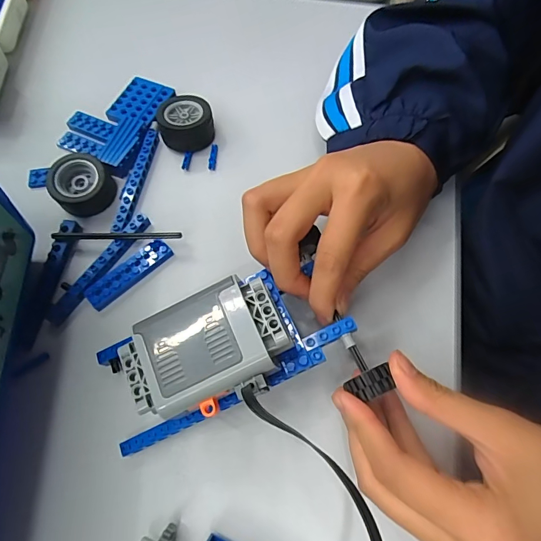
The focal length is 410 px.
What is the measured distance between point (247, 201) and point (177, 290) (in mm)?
98

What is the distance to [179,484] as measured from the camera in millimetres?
231

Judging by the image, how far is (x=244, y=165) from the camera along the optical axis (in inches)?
13.04

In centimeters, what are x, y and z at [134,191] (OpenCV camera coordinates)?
(-10.2, -5.9, 30.6)

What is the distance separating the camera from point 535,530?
166mm

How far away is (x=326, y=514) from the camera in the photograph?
226 mm

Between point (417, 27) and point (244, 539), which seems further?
point (417, 27)

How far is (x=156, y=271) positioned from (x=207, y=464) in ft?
0.430

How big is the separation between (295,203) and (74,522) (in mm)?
214

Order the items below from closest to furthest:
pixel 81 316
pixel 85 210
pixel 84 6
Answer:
pixel 81 316, pixel 85 210, pixel 84 6

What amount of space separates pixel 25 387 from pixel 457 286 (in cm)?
28.6

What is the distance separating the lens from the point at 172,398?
0.206 metres

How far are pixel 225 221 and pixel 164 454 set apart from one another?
0.530ft

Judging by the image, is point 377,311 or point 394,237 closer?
point 394,237

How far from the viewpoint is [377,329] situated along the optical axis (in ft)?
0.900

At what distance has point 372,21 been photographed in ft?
1.028

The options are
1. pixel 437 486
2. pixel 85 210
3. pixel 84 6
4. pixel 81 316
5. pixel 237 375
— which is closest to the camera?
pixel 437 486

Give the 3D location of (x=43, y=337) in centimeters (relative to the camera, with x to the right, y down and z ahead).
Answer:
(-14.7, 4.4, 26.3)

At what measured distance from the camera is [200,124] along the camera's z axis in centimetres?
32.0

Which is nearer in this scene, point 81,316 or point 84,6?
point 81,316

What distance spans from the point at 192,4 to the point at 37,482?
46.3 centimetres

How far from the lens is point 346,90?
29.4cm

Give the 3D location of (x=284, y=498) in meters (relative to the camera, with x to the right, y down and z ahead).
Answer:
(0.008, 0.128, 0.229)
